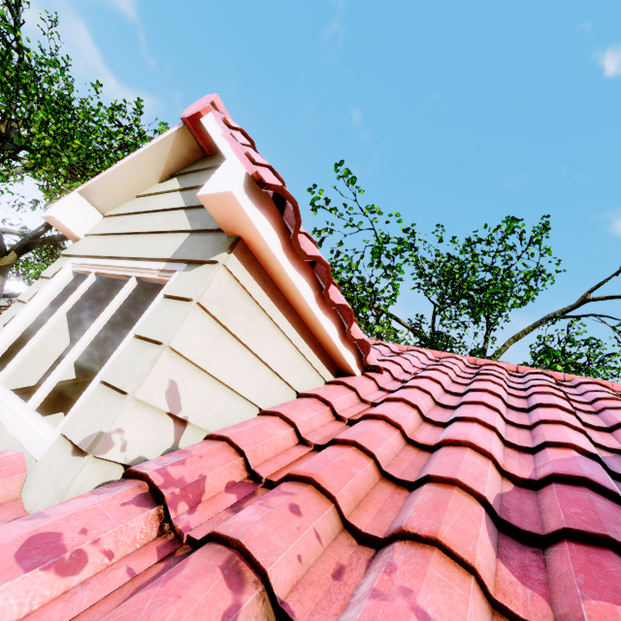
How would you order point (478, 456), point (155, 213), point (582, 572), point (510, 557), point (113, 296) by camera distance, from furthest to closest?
1. point (113, 296)
2. point (155, 213)
3. point (478, 456)
4. point (510, 557)
5. point (582, 572)

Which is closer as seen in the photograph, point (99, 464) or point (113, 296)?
point (99, 464)

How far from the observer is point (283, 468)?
1.54 metres

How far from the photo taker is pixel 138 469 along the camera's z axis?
1.29 m

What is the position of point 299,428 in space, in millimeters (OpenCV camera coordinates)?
(-67, 706, 1858)

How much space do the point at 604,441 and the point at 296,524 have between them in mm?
2317

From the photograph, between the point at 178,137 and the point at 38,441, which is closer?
the point at 38,441

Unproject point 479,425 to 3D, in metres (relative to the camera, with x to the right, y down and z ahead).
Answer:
(1.13, 0.76, 2.06)

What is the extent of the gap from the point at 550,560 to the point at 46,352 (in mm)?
3564

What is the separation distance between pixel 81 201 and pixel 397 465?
3300mm

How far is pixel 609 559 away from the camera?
1046 mm

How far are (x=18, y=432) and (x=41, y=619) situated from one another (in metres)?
1.01

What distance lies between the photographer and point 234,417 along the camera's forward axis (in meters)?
1.85

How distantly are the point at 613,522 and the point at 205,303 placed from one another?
6.43ft

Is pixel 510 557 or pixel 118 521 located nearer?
pixel 118 521

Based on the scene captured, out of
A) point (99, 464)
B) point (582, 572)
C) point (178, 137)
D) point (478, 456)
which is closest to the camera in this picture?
point (582, 572)

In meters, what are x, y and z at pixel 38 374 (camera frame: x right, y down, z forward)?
(-2.34, 0.55, 2.66)

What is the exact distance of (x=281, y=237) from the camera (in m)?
1.78

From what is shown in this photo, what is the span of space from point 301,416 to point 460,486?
0.93 m

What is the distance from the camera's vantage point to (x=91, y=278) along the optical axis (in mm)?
2322

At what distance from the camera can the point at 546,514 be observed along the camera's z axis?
132 cm

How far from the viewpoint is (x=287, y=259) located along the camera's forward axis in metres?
1.85

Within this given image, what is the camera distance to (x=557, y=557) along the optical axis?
1.10 meters
